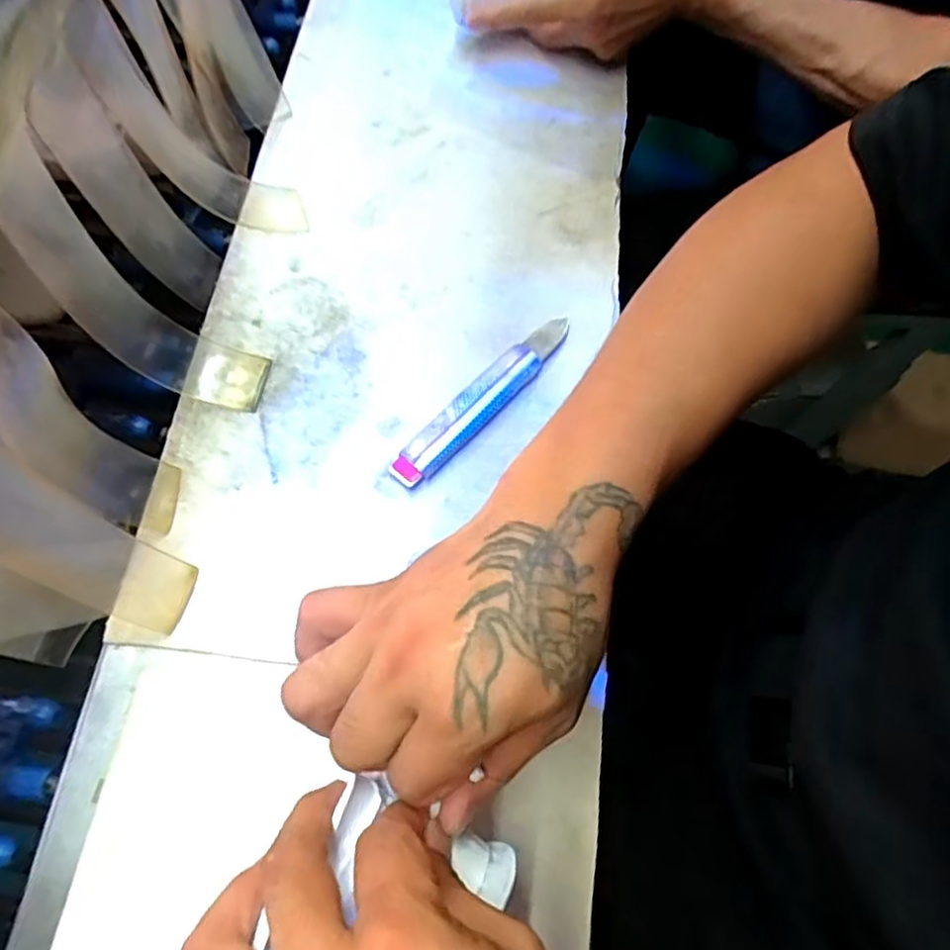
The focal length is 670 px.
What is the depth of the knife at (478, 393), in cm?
45.2
